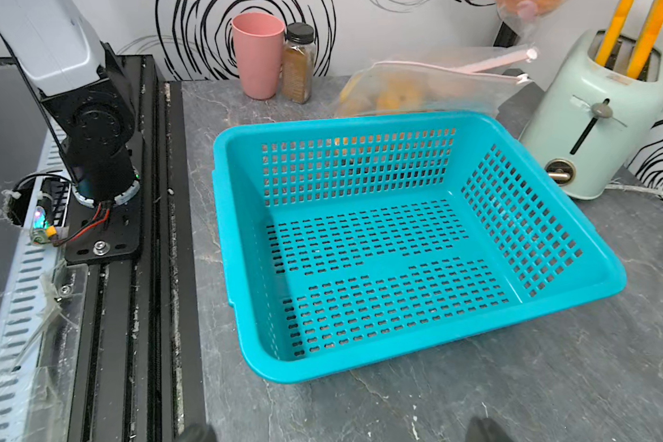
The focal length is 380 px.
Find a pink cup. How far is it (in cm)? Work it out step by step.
Location: (259, 28)
Endpoints: (235, 55), (282, 55)
Size in the image = 282 - 235 = 47 px
Real size: about 7.0 cm
Depth = focal length * real size / size in the image = 380 * 7.0 / 47 = 56.6 cm
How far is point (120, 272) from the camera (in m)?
0.396
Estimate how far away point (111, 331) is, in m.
0.358
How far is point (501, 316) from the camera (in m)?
0.300
